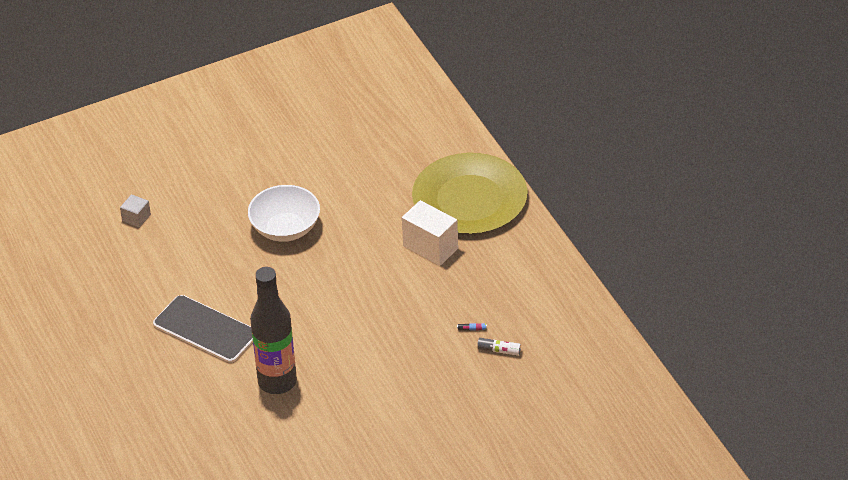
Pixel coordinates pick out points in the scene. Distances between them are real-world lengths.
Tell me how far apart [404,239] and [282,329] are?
36.5 centimetres

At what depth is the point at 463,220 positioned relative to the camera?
4253 mm

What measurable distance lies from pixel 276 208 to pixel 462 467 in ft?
2.02

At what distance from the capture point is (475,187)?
4.31 m

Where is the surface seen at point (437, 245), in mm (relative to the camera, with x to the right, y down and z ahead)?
(21, 9, 4159)

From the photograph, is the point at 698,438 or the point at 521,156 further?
the point at 521,156

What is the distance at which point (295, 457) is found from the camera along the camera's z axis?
392.3cm

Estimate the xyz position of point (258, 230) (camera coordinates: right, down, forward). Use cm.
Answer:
(-26.2, -1.5, 420.8)

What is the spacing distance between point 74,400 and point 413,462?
53.2cm

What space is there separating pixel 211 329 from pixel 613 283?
1.18 m

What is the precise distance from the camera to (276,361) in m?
3.96

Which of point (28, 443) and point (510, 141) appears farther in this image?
point (510, 141)

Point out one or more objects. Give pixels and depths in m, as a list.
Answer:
- bowl (284, 212): 4.279 m
- cube (135, 211): 4.251 m

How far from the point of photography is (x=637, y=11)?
5615mm

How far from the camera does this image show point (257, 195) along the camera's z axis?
13.969ft

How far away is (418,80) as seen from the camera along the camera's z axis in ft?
14.76

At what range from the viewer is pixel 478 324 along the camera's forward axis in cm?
408.4

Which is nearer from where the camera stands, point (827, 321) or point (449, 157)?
point (449, 157)
